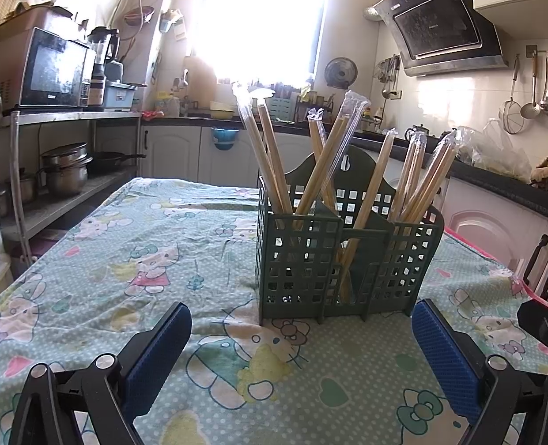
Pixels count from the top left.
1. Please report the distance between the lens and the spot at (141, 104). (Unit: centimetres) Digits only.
172.3
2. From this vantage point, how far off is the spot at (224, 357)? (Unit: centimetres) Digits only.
19.2
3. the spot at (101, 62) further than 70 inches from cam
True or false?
false
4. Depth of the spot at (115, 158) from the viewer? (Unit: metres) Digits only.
1.350
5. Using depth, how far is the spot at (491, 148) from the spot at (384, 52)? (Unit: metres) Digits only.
1.933
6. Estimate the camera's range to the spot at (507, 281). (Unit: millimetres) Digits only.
316
